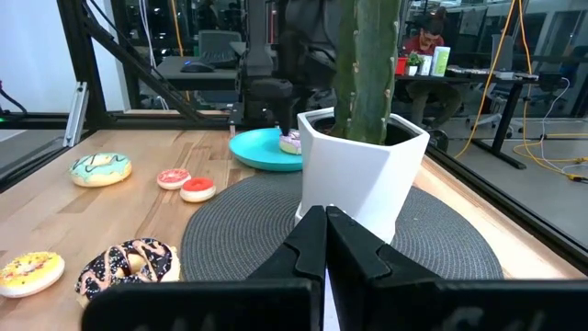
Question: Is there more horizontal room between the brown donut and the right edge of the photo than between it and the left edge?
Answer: Yes.

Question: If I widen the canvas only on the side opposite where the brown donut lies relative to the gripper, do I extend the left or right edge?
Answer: Right.

